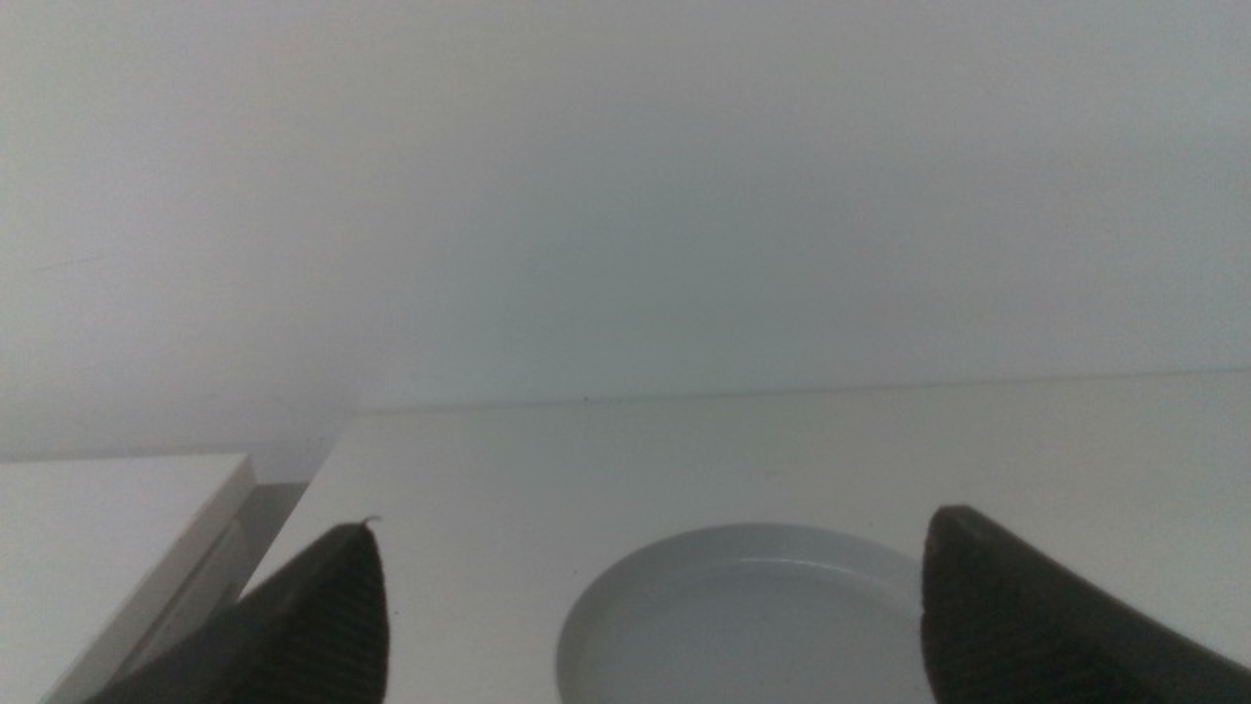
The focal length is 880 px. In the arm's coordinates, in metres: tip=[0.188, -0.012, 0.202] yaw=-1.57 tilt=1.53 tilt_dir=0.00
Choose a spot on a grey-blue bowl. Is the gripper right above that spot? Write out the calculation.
Grey-blue bowl: pixel (753, 616)
Spot straight below the gripper: below the image
Gap right in the image ≈ 0.055 m
Gap up in the image ≈ 0.239 m
Image right, in the arm's axes = (cos(yaw), sin(yaw)) = (cos(-1.57), sin(-1.57)) = (0.001, -1.000)
Image up, in the arm's axes = (-sin(yaw), cos(yaw)) = (1.000, 0.001)
Move = gap right * image right + gap up * image up = 0.055 * (0.001, -1.000) + 0.239 * (1.000, 0.001) = (0.239, -0.055) m
New position = tip + move = (0.188, -0.012) + (0.239, -0.055) = (0.427, -0.067) m
Length of the move = sqrt(0.239^2 + (-0.055)^2) = 0.245 m
Lined up (within 0.02 m)? 0.245 >= 0.02, so no
